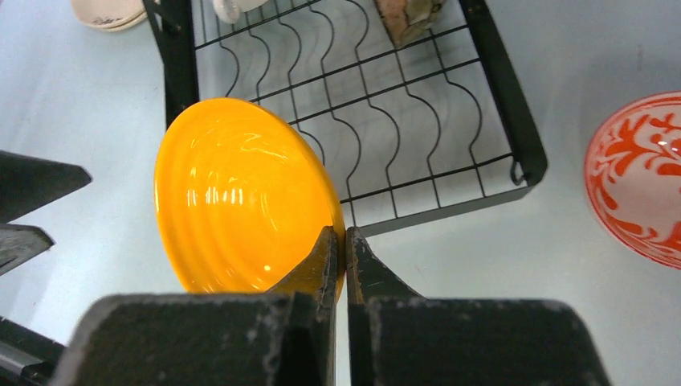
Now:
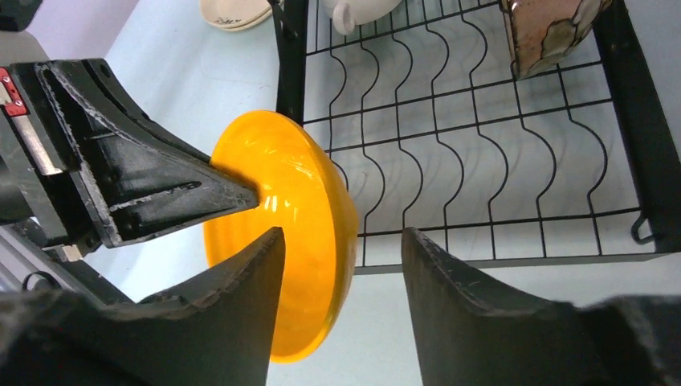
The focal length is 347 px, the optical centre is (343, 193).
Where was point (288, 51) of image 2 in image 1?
[172, 47]
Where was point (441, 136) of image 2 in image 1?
[336, 113]
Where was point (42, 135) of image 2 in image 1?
out of view
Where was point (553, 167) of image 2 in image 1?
[438, 128]
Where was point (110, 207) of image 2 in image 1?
out of view
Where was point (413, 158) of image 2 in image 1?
[313, 138]
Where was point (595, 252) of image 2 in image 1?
[480, 195]
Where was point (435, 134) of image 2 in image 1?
[330, 112]
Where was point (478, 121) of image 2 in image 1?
[368, 94]
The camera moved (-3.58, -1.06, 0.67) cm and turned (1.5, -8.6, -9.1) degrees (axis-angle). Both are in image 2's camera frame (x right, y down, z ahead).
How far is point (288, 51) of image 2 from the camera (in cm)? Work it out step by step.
Match in image 1: (172, 47)
Lens distortion: small
Without the rotation = (172, 47) rotated by (-1.5, 8.6, 9.1) degrees = (256, 46)
Parallax in x = 256 - 288 = -32 px
Pixels from centre = 256 - 343 = -87 px
Depth = (focal length * move right - pixels from centre * move ahead) / parallax = (347 * (-3.58) - (-87) * 0.67) / (-32) = (-1242.26 - (-58.29)) / (-32) = -1183.97 / (-32) = 37.0 cm
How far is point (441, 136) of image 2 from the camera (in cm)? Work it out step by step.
Match in image 1: (336, 113)
Lens distortion: small
Without the rotation = (336, 113) rotated by (-1.5, 8.6, 9.1) degrees = (400, 126)
Parallax in x = 400 - 441 = -41 px
Pixels from centre = 400 - 343 = 57 px
Depth = (focal length * move right - pixels from centre * move ahead) / parallax = (347 * (-3.58) - 57 * 0.67) / (-41) = (-1242.26 - 38.19) / (-41) = -1280.45 / (-41) = 31.2 cm
